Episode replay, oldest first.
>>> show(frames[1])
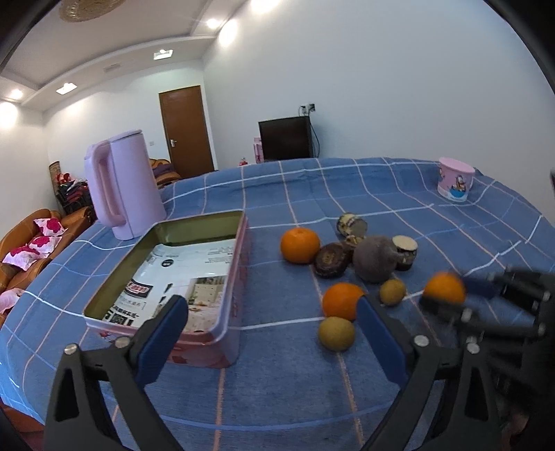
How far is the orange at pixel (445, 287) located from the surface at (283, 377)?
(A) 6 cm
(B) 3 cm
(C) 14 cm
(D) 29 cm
C
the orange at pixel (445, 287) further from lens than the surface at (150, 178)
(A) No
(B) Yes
A
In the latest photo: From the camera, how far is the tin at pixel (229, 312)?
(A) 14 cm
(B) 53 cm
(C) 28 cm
A
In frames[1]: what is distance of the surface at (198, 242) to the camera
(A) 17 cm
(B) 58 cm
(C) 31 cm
C
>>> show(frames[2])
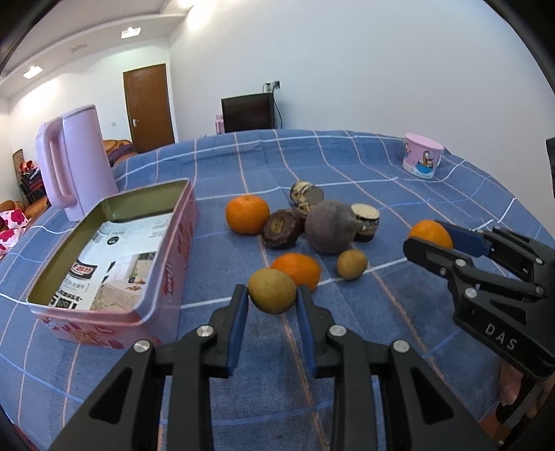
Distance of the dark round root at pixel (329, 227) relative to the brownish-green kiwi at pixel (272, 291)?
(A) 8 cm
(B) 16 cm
A
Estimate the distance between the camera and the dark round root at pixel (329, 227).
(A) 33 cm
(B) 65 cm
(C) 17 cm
C
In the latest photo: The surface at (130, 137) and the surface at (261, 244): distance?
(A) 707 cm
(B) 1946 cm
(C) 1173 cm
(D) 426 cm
D
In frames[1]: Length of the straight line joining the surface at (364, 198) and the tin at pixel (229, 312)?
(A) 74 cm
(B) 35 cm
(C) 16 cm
B
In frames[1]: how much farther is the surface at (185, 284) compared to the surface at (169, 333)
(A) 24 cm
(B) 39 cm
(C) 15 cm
C
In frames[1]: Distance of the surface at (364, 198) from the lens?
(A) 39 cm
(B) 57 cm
A
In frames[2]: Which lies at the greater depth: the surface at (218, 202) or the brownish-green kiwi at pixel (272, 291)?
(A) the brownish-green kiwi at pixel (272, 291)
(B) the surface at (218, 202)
B
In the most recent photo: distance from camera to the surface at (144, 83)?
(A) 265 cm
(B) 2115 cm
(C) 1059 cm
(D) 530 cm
A
